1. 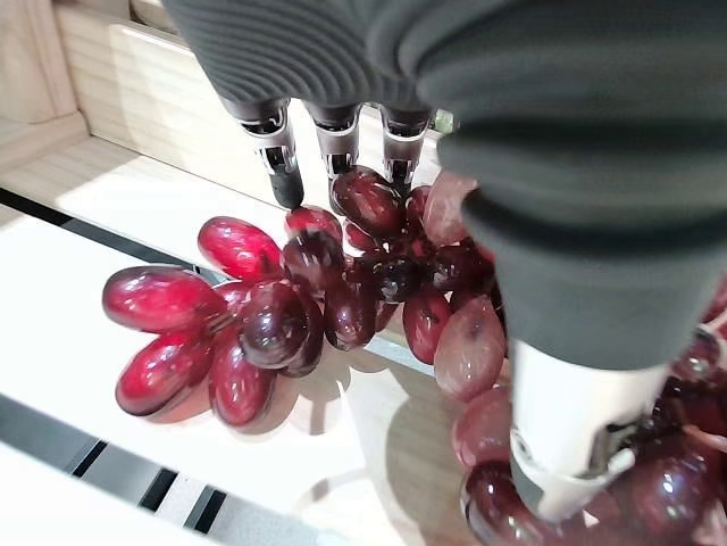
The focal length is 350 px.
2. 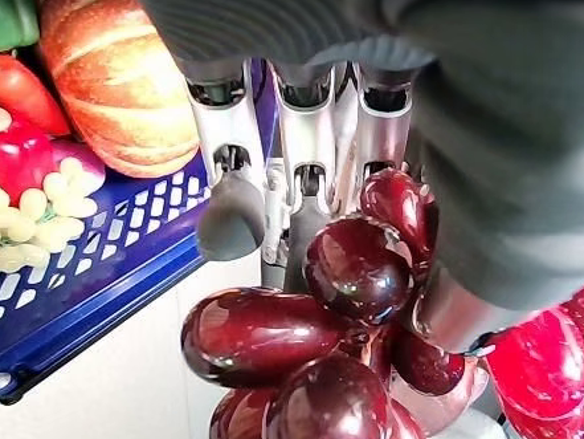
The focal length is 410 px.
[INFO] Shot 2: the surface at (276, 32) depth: 7.4 centimeters
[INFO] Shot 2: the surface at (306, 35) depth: 7.2 centimeters
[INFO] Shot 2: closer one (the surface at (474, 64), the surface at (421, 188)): the surface at (474, 64)
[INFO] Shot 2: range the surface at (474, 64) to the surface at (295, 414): 6.7 centimeters
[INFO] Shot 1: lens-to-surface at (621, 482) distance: 9.0 centimeters
